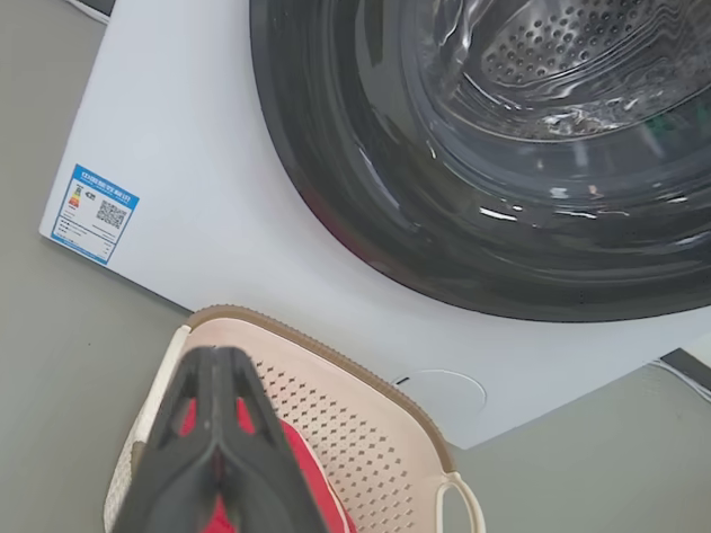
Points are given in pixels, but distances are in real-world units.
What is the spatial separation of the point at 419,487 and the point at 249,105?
1.262 ft

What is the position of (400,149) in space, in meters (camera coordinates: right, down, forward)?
(0.033, -0.091, 0.446)

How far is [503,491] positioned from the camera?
2.509 feet

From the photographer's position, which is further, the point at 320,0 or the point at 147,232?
the point at 147,232

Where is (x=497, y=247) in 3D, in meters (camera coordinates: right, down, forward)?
(0.114, -0.016, 0.493)

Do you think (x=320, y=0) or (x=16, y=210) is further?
(x=16, y=210)

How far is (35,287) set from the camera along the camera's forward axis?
51.6 centimetres

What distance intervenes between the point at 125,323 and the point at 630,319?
0.477m

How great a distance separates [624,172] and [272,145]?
27.7 centimetres

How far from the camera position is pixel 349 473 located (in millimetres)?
580

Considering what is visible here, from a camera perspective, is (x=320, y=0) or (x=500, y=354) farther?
(x=500, y=354)

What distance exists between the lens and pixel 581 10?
16.59 inches

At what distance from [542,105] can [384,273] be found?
18.0cm

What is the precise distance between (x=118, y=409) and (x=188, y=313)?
0.151 m

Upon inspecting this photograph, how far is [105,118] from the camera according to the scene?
44.0 cm

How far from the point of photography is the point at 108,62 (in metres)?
0.407

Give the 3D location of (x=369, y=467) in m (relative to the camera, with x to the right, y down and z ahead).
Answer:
(0.013, 0.205, 0.573)

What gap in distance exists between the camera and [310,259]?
0.541 m

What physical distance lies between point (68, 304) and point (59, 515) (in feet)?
0.703

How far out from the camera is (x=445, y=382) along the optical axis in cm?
66.4

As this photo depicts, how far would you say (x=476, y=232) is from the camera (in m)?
0.487
